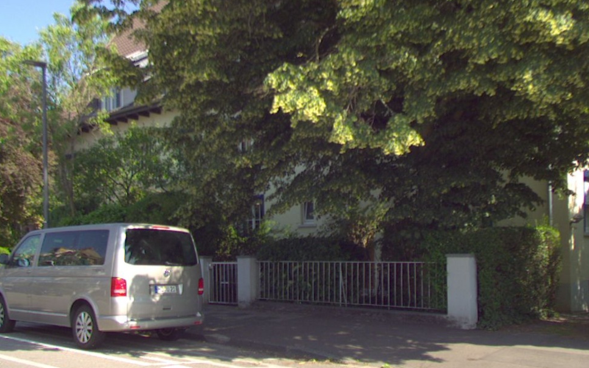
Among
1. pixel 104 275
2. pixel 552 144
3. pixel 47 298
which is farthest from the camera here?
pixel 552 144

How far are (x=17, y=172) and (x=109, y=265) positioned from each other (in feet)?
60.6

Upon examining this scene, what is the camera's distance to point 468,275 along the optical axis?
34.6ft

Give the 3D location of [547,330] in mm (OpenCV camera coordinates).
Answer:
(4397, 2495, 10597)

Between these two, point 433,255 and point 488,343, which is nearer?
point 488,343

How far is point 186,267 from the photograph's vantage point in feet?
31.9

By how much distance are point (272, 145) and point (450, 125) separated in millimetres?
3831

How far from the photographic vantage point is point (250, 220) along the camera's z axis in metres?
14.2

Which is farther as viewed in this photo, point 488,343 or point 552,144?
point 552,144

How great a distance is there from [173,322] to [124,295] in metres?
0.95

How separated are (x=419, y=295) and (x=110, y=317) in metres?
7.36

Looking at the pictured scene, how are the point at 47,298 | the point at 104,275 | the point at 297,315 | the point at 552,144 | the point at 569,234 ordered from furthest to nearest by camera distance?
the point at 569,234 → the point at 297,315 → the point at 552,144 → the point at 47,298 → the point at 104,275

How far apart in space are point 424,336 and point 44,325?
6.37 m

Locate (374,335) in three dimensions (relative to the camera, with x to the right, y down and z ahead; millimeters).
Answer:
(1357, 2511, 10257)

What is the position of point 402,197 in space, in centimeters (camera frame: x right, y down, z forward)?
(228, 31, 1303)

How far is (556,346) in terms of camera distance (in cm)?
887

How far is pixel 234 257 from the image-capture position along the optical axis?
17.0 meters

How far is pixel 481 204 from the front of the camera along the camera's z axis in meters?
11.3

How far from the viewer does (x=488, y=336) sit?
9.87m

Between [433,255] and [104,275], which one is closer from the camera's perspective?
[104,275]

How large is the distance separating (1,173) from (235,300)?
1360 centimetres

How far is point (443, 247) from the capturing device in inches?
437

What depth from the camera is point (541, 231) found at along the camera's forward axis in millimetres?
12631
